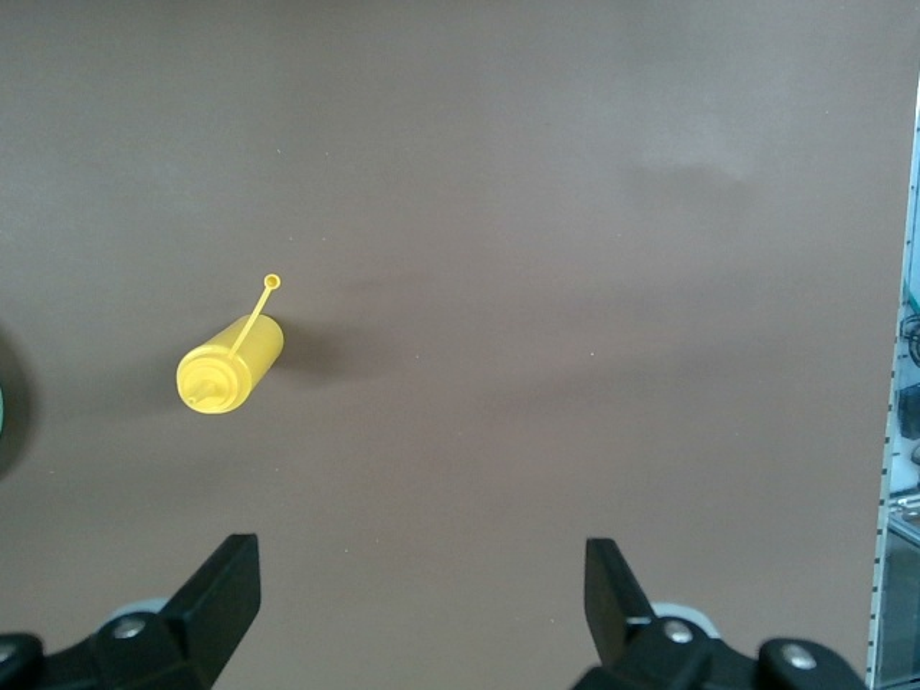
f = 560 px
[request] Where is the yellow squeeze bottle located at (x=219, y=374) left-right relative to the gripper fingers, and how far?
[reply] That's 14.5cm to the left.
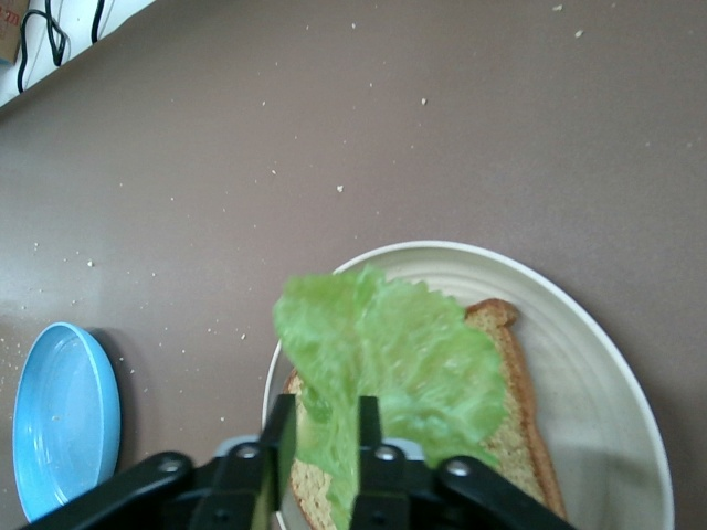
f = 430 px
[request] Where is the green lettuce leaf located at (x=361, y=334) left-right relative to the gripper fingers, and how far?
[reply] That's 1.3cm to the right.
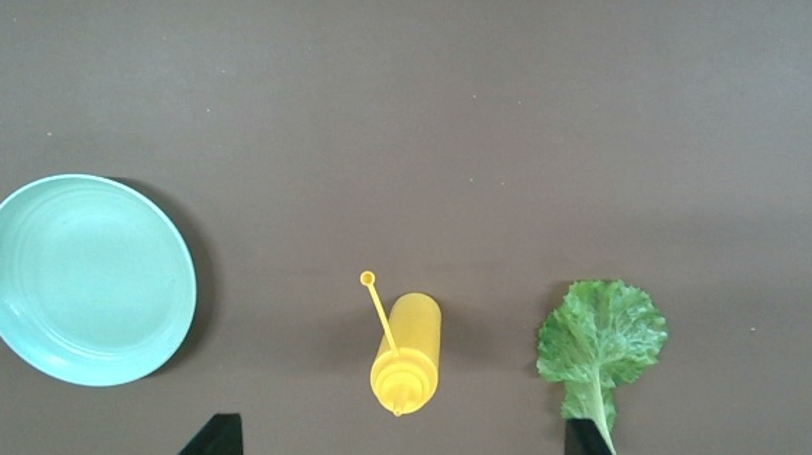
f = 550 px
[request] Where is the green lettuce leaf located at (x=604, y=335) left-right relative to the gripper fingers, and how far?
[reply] That's 15.9cm to the right.
